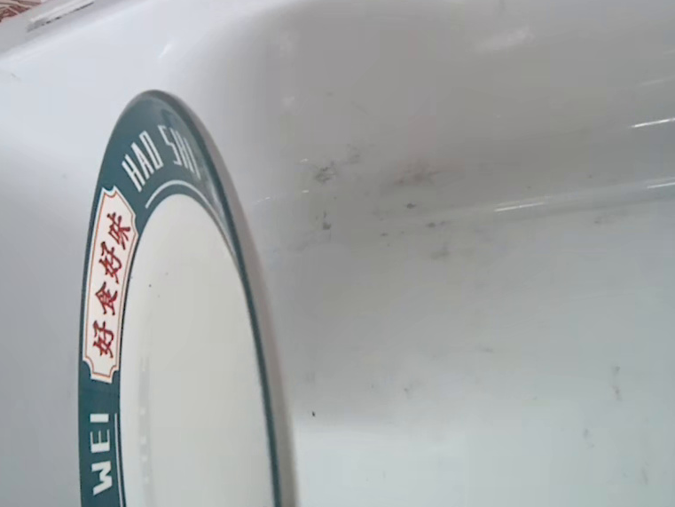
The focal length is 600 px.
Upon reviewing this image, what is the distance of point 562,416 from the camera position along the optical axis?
0.253 meters

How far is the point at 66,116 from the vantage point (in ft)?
0.878

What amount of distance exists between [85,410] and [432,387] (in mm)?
147

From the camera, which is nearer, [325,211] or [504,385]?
[504,385]

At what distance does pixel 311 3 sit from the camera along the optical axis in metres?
0.210

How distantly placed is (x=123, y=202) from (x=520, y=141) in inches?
7.11

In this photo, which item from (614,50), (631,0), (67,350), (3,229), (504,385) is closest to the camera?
(631,0)

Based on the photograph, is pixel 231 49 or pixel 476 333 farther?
pixel 476 333

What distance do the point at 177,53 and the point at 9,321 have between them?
15.5 centimetres

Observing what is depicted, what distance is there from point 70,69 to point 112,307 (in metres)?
0.110

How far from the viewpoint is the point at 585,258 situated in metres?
0.264

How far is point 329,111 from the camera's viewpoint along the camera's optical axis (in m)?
0.270

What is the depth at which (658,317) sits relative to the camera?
0.814ft

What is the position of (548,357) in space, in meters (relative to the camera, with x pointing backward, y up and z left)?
(-0.260, -0.039, -0.087)

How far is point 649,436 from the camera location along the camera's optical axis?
0.240 m

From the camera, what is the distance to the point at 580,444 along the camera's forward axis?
0.248m

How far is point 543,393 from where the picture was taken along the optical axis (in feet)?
0.845

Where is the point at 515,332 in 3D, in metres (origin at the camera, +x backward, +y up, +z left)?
(-0.267, -0.031, -0.076)

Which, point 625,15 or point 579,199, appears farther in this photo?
point 579,199

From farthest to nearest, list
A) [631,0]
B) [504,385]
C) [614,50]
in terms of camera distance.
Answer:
[504,385]
[614,50]
[631,0]

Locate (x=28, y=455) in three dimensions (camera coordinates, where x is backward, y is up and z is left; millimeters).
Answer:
(-293, -94, 154)

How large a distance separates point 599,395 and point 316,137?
161 millimetres

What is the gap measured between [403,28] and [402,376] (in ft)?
0.471
